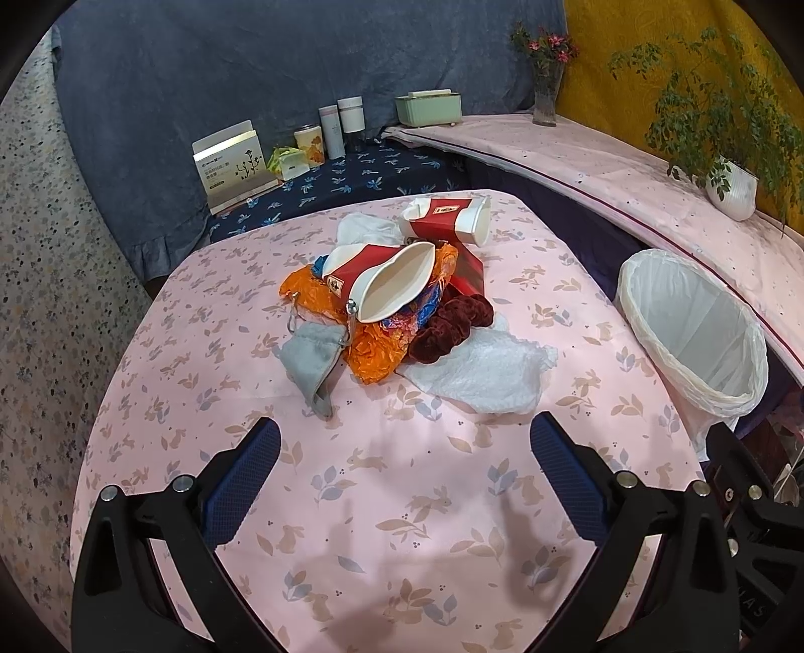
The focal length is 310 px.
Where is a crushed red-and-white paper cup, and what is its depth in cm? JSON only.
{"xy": [386, 281], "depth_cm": 23.5}
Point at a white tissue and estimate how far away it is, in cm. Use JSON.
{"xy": [482, 373], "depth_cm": 23.0}
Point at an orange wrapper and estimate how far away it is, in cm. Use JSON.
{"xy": [375, 351], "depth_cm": 24.5}
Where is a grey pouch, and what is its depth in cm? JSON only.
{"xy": [308, 358], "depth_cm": 26.4}
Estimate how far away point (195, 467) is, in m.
0.21
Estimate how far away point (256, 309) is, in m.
0.35
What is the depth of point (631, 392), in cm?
21.5
